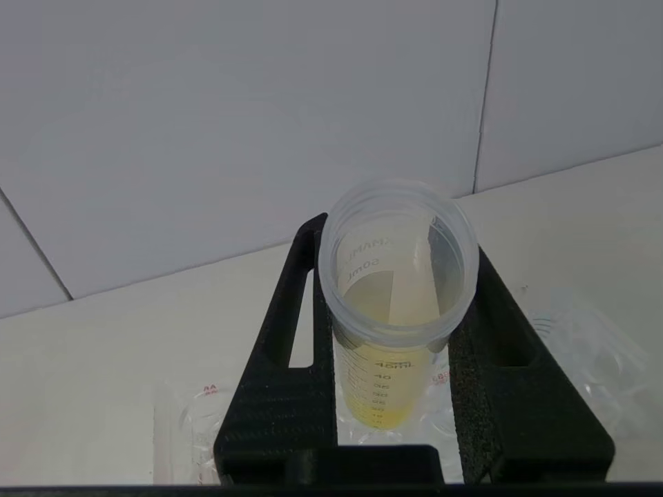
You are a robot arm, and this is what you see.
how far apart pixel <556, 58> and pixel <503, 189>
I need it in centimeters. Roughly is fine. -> 13 centimeters
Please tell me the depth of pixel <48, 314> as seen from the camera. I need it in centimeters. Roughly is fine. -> 39 centimeters
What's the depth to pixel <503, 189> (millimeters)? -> 466 millimeters
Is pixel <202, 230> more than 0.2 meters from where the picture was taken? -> yes
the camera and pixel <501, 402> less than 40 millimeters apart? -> no
